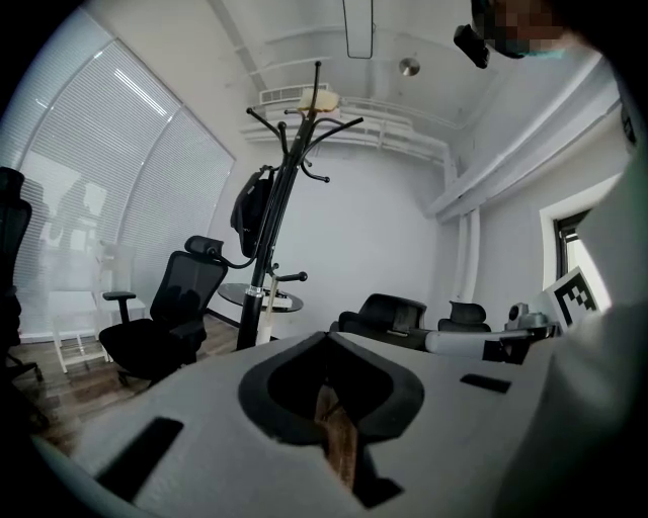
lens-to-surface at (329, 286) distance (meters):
1.7
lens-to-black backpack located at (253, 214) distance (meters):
0.5
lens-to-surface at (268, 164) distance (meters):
2.1
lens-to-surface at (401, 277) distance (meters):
1.6
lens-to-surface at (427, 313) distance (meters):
1.5
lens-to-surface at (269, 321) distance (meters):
0.4
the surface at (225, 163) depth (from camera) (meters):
1.7
